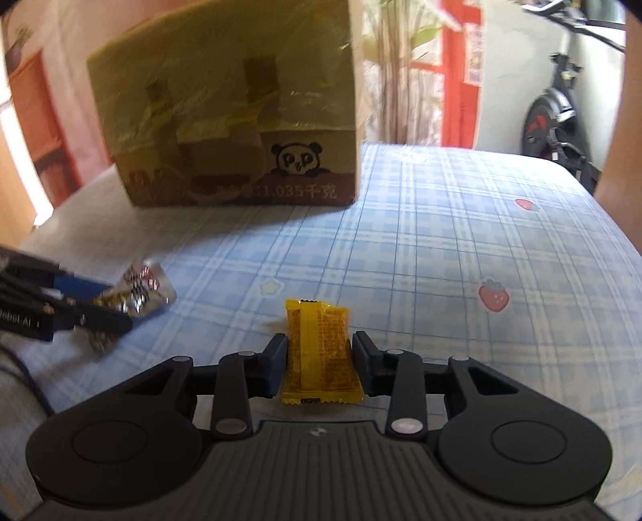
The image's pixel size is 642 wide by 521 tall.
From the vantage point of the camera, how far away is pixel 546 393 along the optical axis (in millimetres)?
128

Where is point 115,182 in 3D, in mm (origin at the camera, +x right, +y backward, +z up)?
(-373, -449, 154)

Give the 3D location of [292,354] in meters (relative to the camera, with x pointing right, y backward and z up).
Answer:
(-0.011, -0.137, -0.042)

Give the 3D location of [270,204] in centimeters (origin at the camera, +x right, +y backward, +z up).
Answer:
(-4.9, -30.6, 6.4)

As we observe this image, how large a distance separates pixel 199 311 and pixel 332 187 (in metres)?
0.163

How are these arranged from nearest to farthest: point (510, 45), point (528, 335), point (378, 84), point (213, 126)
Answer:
1. point (528, 335)
2. point (213, 126)
3. point (378, 84)
4. point (510, 45)

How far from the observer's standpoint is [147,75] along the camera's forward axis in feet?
0.713

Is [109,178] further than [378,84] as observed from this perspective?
No

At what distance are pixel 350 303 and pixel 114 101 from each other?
1.065 feet

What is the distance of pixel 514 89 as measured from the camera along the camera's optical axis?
1105 mm

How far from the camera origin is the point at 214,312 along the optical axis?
20.6 cm

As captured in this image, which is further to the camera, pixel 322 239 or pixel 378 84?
pixel 378 84

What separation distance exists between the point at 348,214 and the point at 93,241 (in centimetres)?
31.5

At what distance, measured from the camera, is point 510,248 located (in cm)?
22.3

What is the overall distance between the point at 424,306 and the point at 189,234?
229 mm

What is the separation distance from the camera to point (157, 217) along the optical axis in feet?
1.050

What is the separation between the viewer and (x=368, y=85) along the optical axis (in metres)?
0.540

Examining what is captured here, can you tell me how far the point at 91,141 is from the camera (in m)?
0.565

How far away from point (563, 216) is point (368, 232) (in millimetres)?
236

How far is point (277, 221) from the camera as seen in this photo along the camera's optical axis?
11.17 inches

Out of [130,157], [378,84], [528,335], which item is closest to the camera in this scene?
[528,335]

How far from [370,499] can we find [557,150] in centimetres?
96.2

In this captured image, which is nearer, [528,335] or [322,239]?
[528,335]
